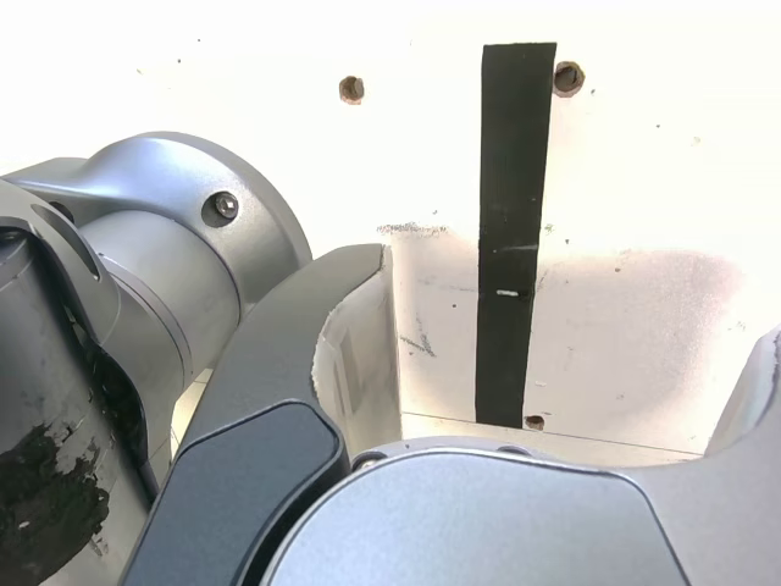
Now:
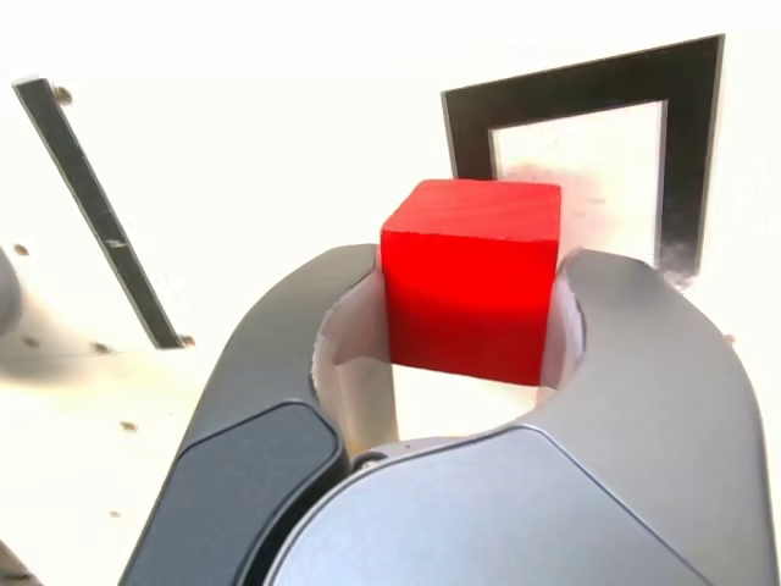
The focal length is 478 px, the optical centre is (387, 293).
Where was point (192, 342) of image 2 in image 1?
[537, 424]
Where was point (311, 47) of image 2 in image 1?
out of view
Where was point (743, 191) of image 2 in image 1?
out of view
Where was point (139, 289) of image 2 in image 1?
[503, 353]
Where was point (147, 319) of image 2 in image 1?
[487, 387]
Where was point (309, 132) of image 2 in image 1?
out of view
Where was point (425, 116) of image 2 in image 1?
out of view
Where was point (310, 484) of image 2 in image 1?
on the gripper
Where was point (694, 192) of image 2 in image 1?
out of view
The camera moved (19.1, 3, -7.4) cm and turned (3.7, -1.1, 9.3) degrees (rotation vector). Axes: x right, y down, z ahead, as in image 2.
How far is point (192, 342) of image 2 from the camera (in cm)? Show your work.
Same point in image 1: (537, 424)
Lens distortion: small
With the camera's turn undone = (537, 424) rotated by (-3.7, 1.1, -9.3) degrees = (572, 431)
Shift in x = 572 - 192 = 380 px
Pixels from centre = 572 - 387 = 185 px
Depth = (focal length * move right - pixels from centre * move ahead) / shift = (478 * 19.1 - 185 * (-7.4)) / 380 = (9129.8 - (-1369)) / 380 = 10498.8 / 380 = 27.6 cm
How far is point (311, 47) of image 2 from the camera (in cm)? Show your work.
Same point in image 1: out of view, so can't triangulate
Depth ~ 18.4 cm
